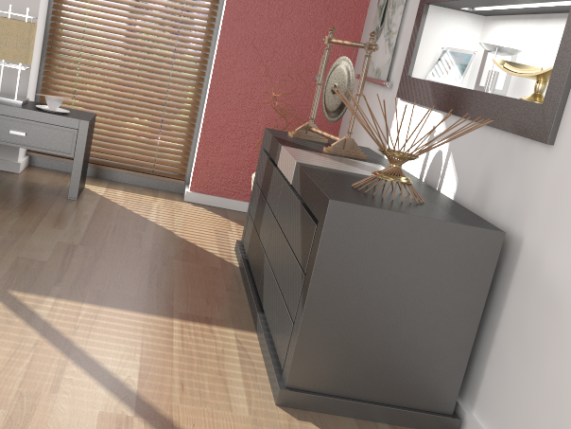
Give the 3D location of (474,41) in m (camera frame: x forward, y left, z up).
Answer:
(3.77, -0.81, 0.75)

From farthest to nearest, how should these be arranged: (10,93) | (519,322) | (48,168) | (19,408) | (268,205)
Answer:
(48,168)
(10,93)
(268,205)
(519,322)
(19,408)

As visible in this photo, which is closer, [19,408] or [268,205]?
[19,408]

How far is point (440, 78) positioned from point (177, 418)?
208 cm

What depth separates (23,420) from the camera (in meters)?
1.94

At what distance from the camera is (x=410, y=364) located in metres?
2.42

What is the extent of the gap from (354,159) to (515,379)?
1.33 meters

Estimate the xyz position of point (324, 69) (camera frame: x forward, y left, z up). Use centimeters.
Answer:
(373, -17, 63)

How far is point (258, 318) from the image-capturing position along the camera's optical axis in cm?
295

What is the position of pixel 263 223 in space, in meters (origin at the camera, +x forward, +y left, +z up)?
(3.41, 0.09, -0.04)

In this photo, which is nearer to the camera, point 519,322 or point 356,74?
point 519,322

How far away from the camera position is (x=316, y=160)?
3058mm

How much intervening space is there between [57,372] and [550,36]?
206 centimetres

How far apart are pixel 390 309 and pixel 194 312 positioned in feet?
2.94

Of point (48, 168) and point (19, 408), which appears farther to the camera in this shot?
point (48, 168)

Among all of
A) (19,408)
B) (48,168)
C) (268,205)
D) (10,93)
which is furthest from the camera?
(48,168)

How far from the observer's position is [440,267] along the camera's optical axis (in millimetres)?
2362

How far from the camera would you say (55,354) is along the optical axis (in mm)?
2358

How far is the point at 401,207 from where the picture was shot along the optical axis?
7.87 ft

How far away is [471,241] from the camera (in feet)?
7.73

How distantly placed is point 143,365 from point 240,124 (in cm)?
267

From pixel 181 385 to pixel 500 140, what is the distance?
1241 millimetres

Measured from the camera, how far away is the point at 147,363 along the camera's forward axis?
8.04 feet
